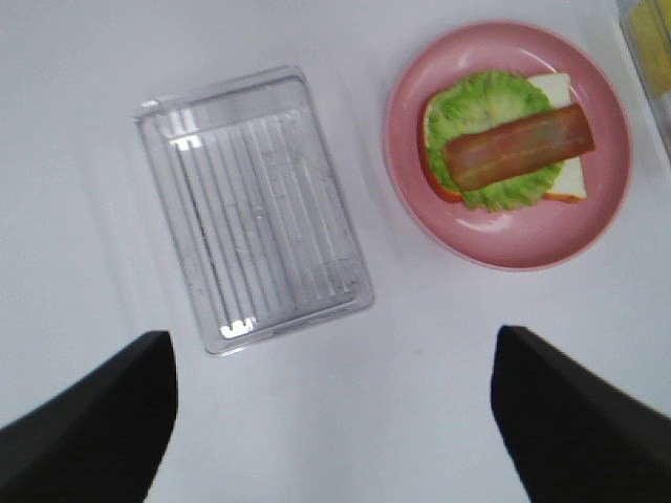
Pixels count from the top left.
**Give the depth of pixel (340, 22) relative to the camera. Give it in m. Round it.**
approximately 0.46 metres

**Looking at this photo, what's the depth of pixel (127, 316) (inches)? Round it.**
approximately 16 inches

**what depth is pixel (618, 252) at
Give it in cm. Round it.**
approximately 46 centimetres

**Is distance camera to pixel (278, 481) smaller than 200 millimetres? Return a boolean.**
false

